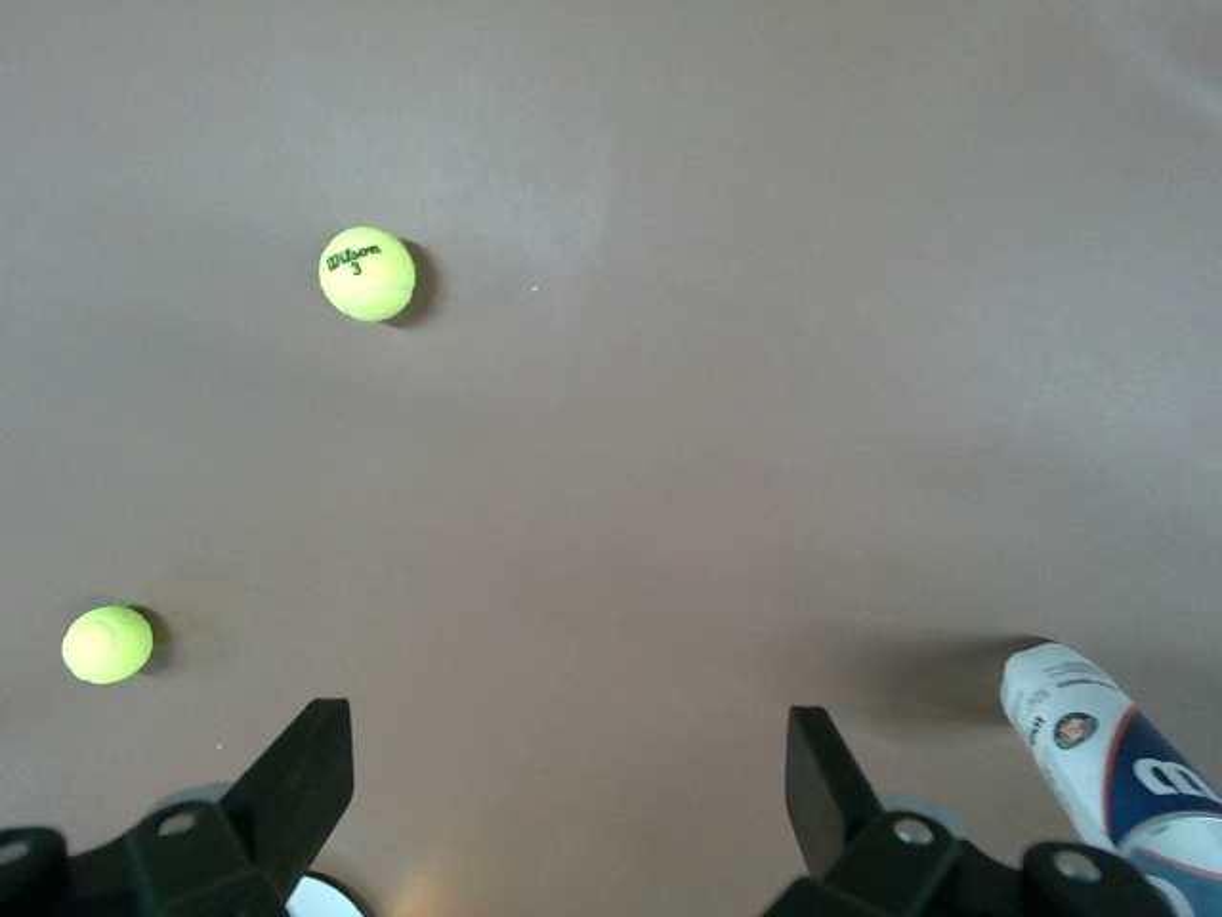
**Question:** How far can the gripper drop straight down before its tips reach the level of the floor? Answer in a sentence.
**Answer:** The drop is 425 millimetres.

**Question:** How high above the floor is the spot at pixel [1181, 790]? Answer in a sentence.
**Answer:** It's 186 millimetres up.

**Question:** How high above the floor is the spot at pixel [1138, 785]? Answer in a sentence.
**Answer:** It's 178 millimetres up.

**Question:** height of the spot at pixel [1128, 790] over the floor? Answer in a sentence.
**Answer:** Its height is 179 millimetres.

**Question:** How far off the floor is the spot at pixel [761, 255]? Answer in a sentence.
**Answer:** It's 0 millimetres up.

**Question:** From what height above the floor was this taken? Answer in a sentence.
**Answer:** It's 571 millimetres up.

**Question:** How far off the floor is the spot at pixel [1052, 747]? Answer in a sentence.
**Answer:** It's 115 millimetres up.

